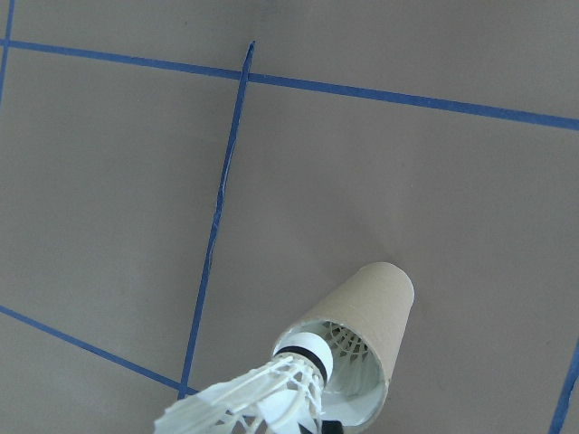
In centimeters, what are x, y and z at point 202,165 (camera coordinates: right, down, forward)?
(-10.5, -7.2, 51.2)

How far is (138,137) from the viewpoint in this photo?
540mm

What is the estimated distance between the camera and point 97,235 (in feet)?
1.865

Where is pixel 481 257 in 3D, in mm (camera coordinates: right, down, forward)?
(187, 32, 415)

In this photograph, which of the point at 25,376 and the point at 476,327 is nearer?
the point at 476,327

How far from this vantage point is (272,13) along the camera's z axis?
1.558 feet

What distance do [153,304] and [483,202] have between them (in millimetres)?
404

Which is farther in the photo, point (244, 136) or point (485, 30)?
point (244, 136)

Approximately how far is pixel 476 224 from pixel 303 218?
0.579ft

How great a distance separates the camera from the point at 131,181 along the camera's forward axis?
54.7 centimetres

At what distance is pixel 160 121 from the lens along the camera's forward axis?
20.81 inches

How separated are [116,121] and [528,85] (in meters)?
0.472

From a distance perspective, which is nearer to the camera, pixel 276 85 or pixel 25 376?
pixel 276 85

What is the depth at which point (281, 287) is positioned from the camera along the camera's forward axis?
485 mm

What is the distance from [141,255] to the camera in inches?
21.51

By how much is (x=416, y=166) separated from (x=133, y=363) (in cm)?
43.1

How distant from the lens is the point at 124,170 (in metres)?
0.550

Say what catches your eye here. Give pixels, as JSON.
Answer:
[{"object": "tube", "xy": [362, 335]}]
